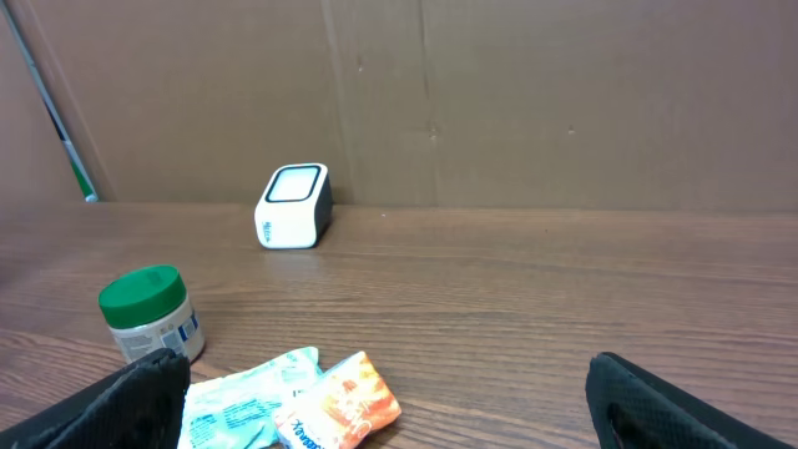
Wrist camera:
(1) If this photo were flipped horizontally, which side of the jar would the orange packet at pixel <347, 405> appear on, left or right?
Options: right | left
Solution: left
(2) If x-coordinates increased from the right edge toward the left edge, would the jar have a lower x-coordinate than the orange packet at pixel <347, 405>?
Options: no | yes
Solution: no
